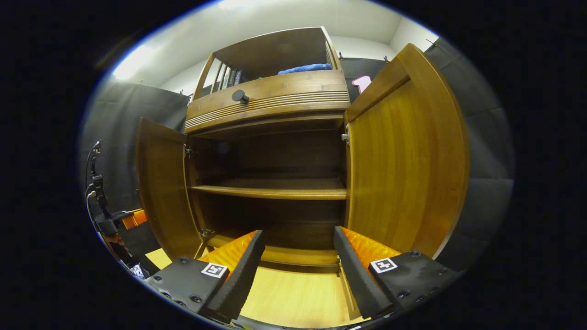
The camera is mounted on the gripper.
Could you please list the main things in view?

I can see a wooden cabinet with two open doors, a drawer with a dark knob, a blue item on top, dark curtain-like panels and two gripper fingers.

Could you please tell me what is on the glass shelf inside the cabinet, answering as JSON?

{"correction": "The shelf inside the cabinet is wooden, not glass.", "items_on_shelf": "none visible"}

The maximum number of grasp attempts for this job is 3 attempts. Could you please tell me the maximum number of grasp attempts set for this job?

The maximum is 3 attempts.

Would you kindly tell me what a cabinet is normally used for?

A cabinet is normally used for storing household items.

The wooden shoe cabinet at <268, 99> further away than the point at <239, 64>?

No

